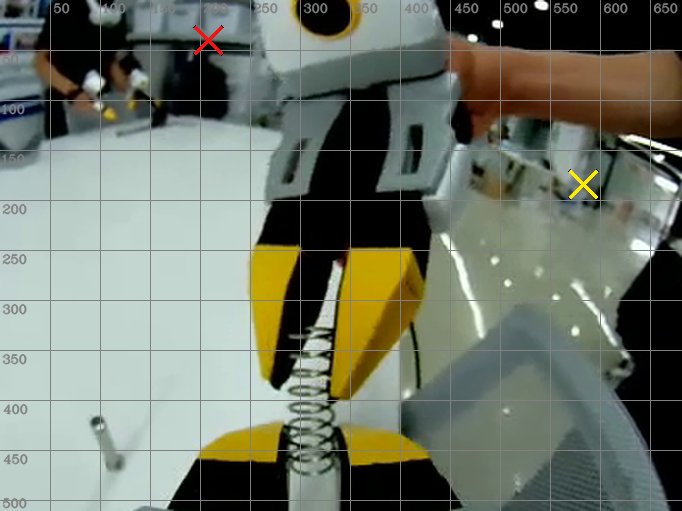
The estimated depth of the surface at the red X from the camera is 1.9 m.
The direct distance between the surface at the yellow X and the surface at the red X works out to 5.8 m.
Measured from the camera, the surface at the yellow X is 4.9 m away.
